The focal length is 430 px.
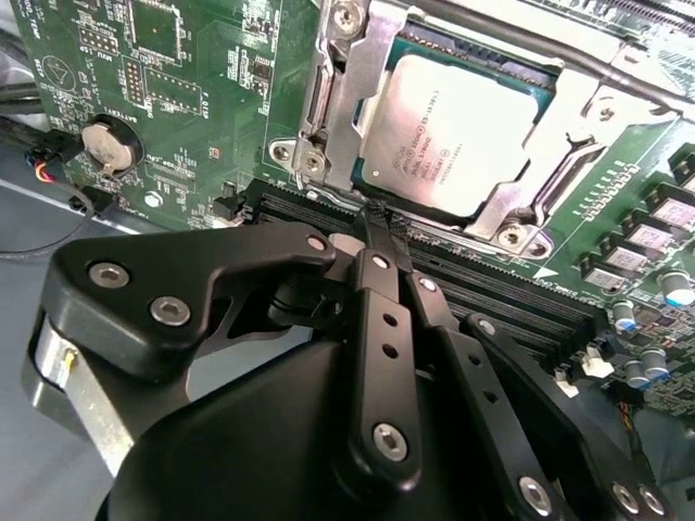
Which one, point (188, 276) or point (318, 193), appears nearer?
point (188, 276)

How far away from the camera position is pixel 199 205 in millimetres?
179

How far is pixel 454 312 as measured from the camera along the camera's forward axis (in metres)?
0.179

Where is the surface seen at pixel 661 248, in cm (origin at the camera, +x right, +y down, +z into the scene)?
(9.9, -0.3, 13.4)

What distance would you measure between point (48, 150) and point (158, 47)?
65 mm

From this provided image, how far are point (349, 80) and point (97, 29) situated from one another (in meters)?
0.085

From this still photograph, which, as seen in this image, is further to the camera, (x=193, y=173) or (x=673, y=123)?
(x=193, y=173)

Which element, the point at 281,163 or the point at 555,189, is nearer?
the point at 555,189

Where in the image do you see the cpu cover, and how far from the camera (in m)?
[370,70], 0.114 m

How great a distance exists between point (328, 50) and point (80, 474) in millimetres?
147

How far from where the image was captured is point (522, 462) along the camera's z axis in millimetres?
69

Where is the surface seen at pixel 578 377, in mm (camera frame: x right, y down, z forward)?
(89, 46, 164)

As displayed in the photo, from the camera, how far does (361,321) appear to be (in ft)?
0.284

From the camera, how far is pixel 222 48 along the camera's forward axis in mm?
128

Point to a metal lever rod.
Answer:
(561,51)

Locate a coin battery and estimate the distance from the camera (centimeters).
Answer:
[109,145], 16.0 centimeters

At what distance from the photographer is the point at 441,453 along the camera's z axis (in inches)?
2.89

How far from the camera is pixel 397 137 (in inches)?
4.90

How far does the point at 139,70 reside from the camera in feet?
0.462

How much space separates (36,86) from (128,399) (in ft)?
0.554
